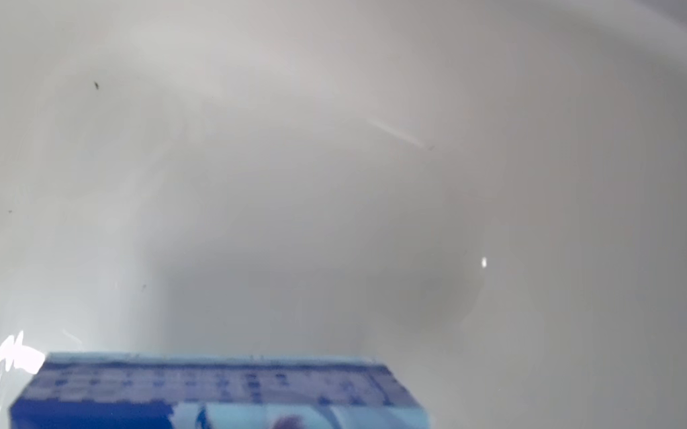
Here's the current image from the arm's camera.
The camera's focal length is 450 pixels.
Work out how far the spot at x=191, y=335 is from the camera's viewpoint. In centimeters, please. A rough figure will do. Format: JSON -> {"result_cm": 13}
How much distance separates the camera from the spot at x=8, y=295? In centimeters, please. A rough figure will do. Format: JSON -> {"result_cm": 11}
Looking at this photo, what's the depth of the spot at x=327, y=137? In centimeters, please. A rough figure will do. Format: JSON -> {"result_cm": 13}
